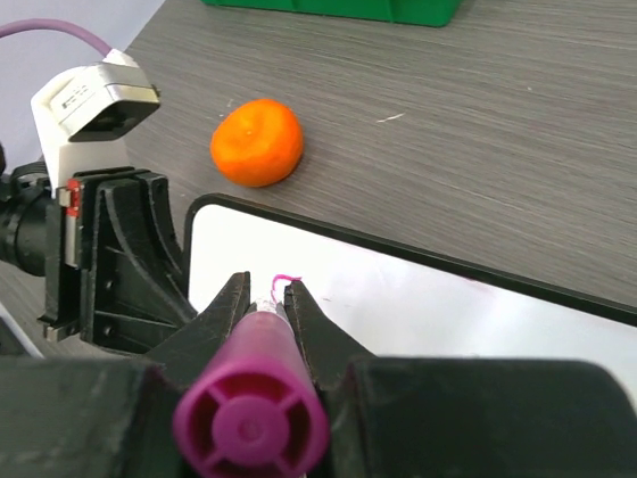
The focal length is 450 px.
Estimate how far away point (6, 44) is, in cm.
56.3
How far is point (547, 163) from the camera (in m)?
0.329
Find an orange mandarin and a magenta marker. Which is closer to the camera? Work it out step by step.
Orange mandarin: pixel (258, 140), depth ≈ 38.1 cm
Magenta marker: pixel (251, 423), depth ≈ 5.3 cm
Comparison: 5.3 < 38.1
Closer: magenta marker
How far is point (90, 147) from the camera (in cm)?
25.1
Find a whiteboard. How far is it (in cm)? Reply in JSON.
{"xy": [455, 316], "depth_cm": 18.2}
